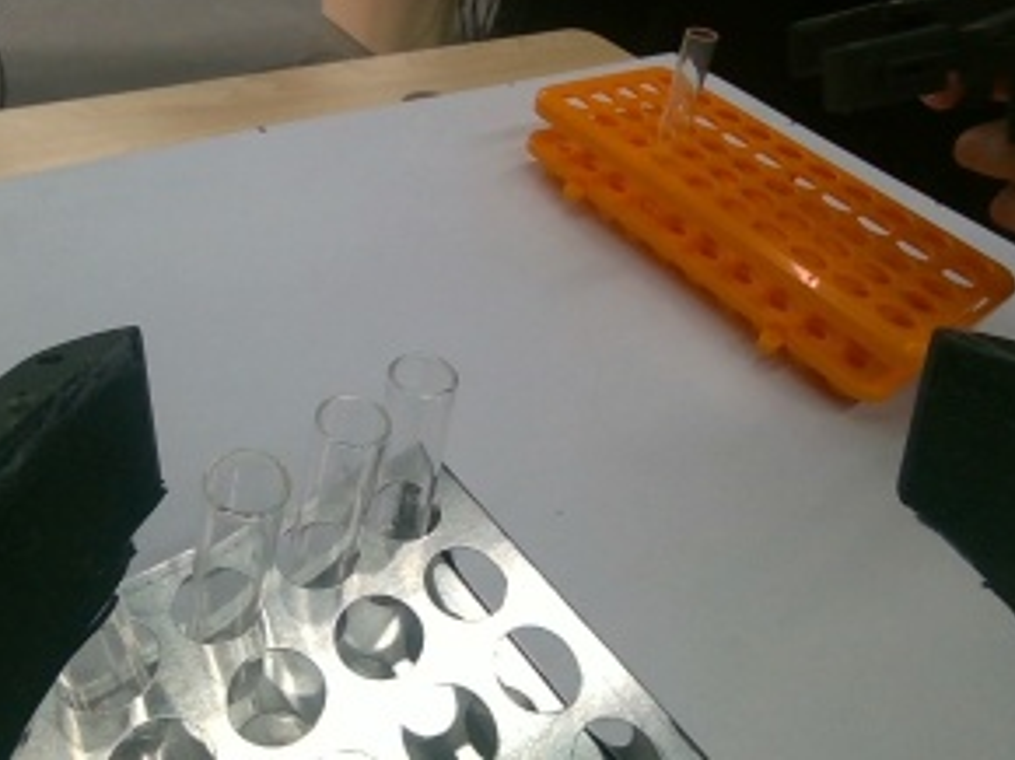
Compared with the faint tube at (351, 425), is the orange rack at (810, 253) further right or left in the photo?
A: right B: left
A: right
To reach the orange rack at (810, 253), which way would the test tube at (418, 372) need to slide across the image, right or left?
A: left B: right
B: right
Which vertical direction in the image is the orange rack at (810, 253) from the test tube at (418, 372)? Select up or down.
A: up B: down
A: up
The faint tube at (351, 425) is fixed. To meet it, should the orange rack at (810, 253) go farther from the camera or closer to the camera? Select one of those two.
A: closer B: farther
A: closer
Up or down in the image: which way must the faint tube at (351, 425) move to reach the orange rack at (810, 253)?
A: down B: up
B: up
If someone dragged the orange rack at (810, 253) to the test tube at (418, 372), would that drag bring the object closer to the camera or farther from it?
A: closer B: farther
A: closer
